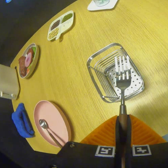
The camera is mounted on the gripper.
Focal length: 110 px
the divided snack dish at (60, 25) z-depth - 47.4cm
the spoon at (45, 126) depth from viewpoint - 40.4cm
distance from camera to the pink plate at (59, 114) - 36.0cm
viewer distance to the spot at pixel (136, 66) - 24.2cm
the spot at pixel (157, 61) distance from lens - 21.3cm
